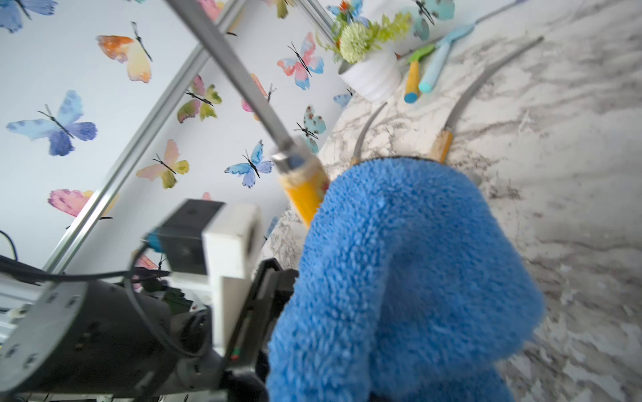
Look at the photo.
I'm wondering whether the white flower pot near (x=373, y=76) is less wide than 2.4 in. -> No
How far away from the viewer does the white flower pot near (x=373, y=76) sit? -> 50.0 cm.
